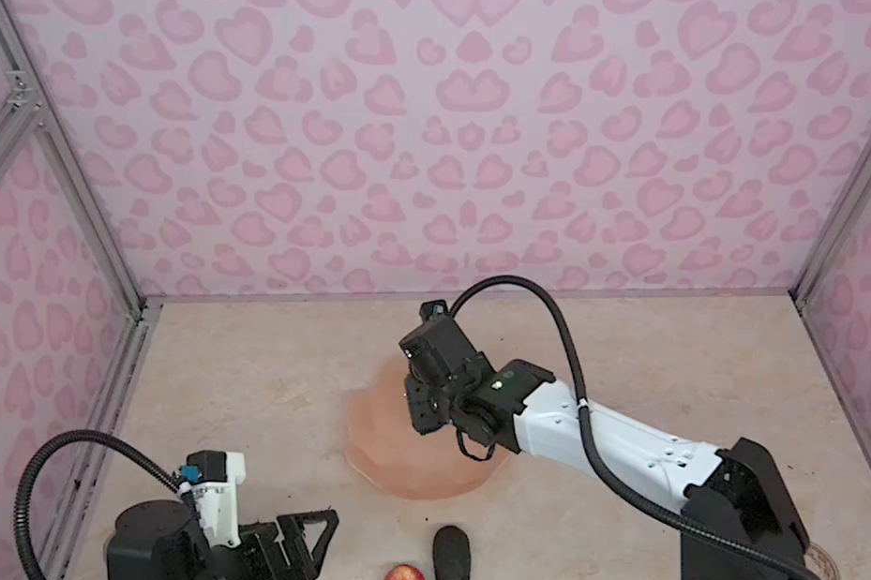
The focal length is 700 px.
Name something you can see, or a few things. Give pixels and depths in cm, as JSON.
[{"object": "aluminium corner frame post", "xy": [104, 224], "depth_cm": 113.2}]
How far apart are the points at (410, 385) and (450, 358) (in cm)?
13.4
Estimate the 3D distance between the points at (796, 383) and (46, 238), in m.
1.169
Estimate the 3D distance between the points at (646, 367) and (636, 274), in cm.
19.6
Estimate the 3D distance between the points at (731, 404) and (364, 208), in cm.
65.5
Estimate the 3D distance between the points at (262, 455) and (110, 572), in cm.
50.7
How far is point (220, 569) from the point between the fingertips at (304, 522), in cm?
13.0
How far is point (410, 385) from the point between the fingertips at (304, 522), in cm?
19.9
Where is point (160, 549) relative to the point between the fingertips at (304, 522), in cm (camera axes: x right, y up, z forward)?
-7.4, 2.7, -20.1
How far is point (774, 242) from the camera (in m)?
1.189
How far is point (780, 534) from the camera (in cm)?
54.9
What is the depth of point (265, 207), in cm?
113.1
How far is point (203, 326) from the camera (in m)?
1.201
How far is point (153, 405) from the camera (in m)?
1.100
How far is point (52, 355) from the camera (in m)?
1.040
